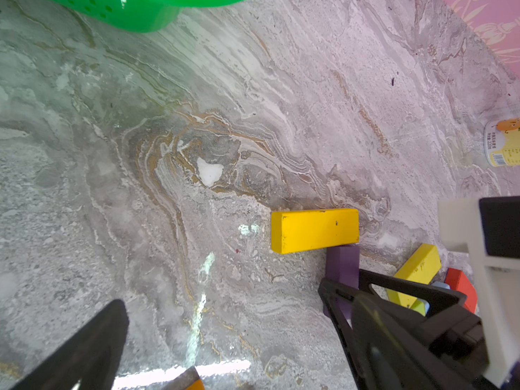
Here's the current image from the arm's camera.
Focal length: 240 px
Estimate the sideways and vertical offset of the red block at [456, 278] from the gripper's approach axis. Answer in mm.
Right by 284 millimetres; down by 167 millimetres

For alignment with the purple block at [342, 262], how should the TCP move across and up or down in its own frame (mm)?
Right by 92 millimetres; down by 74 millimetres

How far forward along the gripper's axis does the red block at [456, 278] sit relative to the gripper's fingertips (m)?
0.157 metres

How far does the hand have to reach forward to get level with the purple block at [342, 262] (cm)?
9.4 centimetres

